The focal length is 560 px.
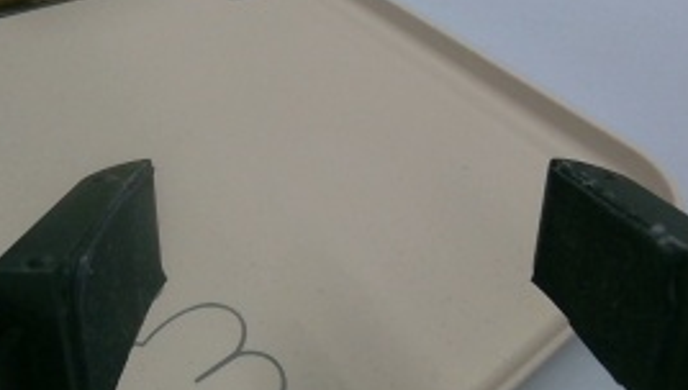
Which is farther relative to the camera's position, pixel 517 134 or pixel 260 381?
pixel 517 134

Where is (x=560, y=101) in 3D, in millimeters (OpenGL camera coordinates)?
(93, 41, -244)

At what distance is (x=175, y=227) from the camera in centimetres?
21.3

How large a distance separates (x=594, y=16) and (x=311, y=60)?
16.1 cm

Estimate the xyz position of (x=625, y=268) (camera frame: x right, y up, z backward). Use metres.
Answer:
(0.040, -0.010, -0.082)

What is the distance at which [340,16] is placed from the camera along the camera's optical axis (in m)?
0.307

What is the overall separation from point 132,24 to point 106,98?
66 mm

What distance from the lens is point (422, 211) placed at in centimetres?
21.7

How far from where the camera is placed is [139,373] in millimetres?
174

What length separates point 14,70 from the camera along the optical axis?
280 mm

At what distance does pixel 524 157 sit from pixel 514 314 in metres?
0.075

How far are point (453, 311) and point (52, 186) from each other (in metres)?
0.169

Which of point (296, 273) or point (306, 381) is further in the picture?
point (296, 273)

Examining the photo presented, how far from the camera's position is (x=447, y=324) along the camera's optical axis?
186mm

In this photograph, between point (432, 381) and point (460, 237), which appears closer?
point (432, 381)

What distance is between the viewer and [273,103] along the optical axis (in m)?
0.261

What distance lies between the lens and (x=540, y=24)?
308mm
